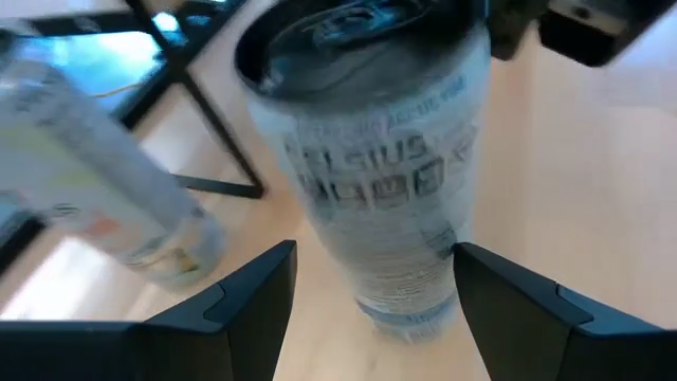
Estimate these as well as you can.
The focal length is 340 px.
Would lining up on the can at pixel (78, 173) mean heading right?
No

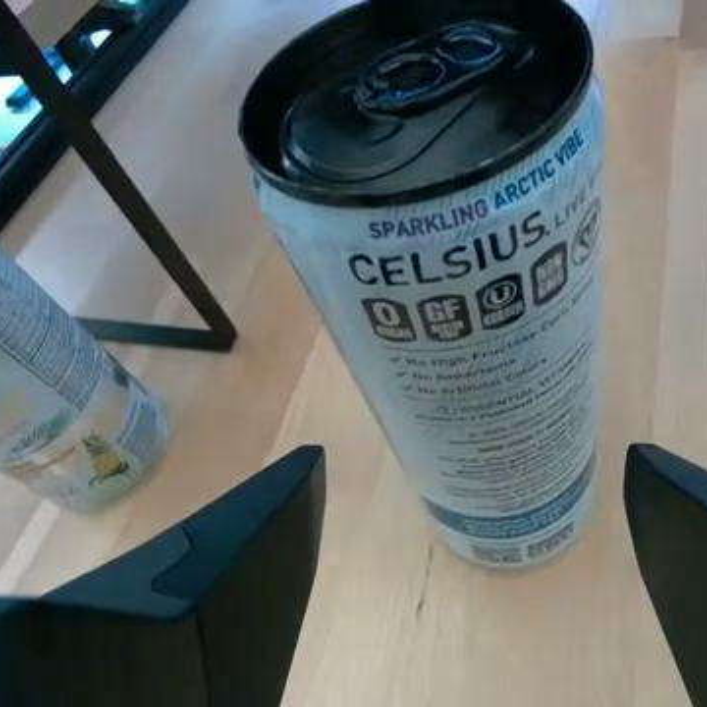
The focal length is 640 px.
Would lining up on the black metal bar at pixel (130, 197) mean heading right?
No

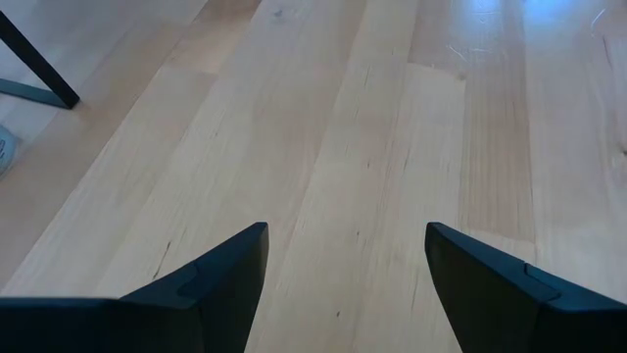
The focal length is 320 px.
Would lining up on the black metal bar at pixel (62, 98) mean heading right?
No

